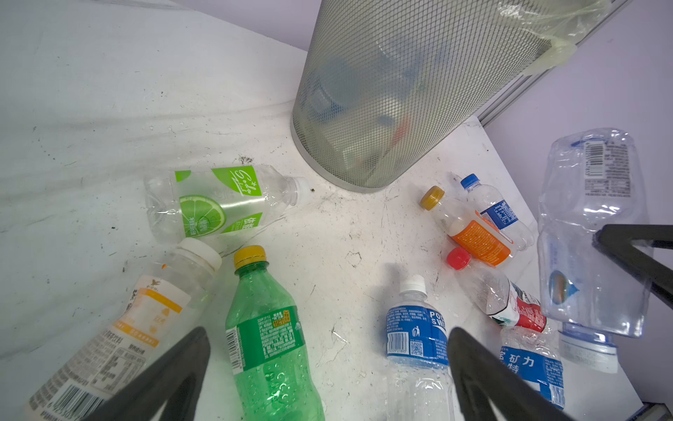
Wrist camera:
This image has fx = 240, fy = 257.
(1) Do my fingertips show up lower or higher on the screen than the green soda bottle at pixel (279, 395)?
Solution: higher
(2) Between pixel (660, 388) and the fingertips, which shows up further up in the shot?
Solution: the fingertips
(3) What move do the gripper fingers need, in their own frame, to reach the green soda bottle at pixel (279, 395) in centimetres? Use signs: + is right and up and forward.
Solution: -4, -11, 4
